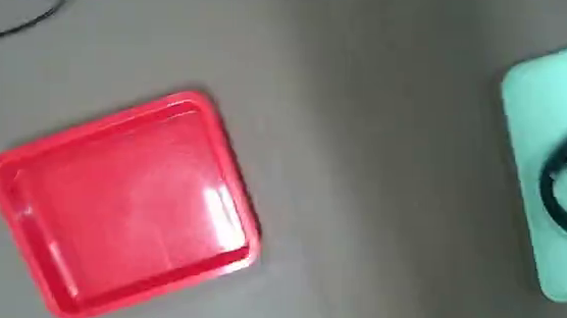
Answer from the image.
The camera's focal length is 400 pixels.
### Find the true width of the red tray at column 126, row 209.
33.3 centimeters

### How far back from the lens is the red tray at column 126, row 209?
58.1 centimeters

